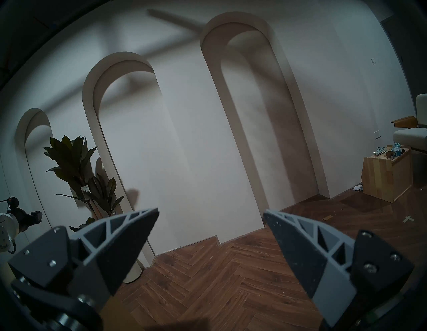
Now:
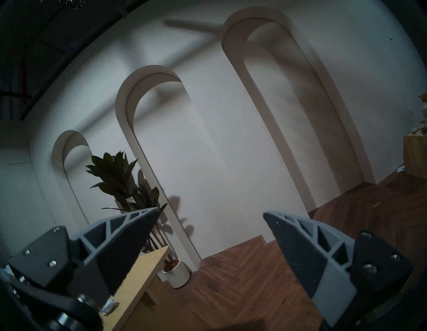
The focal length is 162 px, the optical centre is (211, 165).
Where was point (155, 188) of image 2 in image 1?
[113, 179]
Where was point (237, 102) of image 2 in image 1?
[207, 103]
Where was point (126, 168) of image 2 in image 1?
[84, 155]
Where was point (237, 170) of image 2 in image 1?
[199, 170]
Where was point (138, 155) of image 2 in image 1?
[99, 142]
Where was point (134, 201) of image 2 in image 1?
[89, 190]
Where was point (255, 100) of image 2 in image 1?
[225, 103]
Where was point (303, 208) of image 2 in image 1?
[258, 213]
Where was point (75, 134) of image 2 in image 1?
[40, 113]
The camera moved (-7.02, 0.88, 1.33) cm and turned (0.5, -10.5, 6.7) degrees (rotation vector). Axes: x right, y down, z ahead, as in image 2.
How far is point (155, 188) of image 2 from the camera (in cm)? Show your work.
Same point in image 1: (113, 179)
Lens distortion: too large to triangulate
Estimated depth ≈ 156.1 cm
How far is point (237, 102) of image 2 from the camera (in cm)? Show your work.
Same point in image 1: (207, 103)
Lens distortion: small
With the camera's turn undone = (207, 103) rotated by (-0.5, 10.5, -6.7) degrees = (230, 103)
Parallax in x = 230 - 237 = -7 px, too small to triangulate
Estimated depth ≈ 147.1 cm
